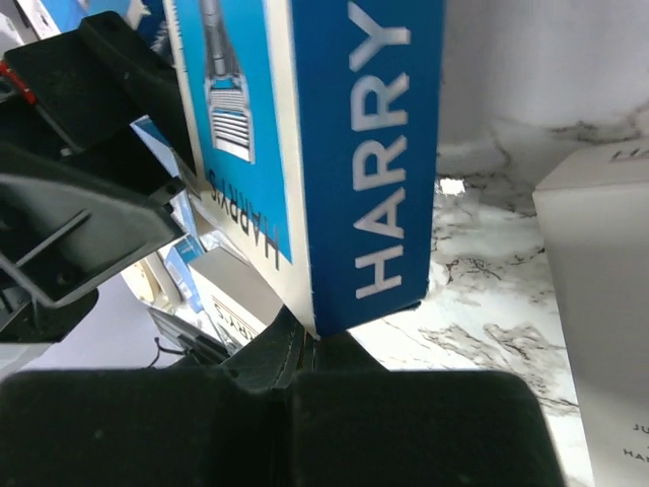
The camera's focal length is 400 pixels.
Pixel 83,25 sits 0.193 meters from the camera.
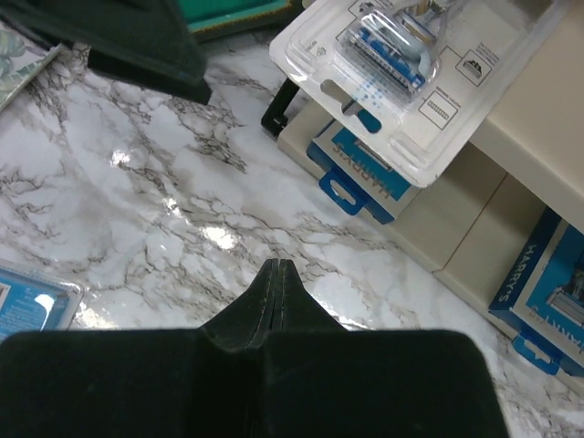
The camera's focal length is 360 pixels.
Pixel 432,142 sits 0.173 meters from the camera.
